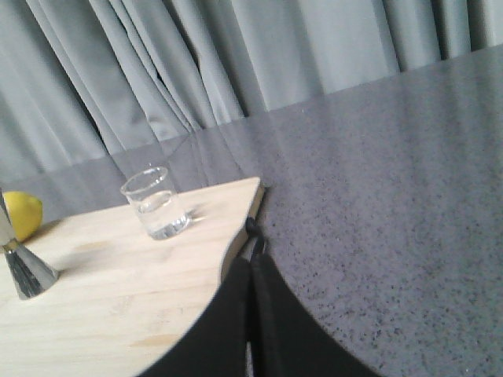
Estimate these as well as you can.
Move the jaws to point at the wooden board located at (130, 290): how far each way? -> left: 10.2 cm, then down: 12.9 cm
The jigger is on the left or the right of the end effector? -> left
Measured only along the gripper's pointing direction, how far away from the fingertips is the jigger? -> 21.7 cm
